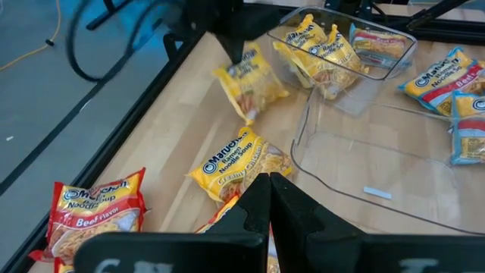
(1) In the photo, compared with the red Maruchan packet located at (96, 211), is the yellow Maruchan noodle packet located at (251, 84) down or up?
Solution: up
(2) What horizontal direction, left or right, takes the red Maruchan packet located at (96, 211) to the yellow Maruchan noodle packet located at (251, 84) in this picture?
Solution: right
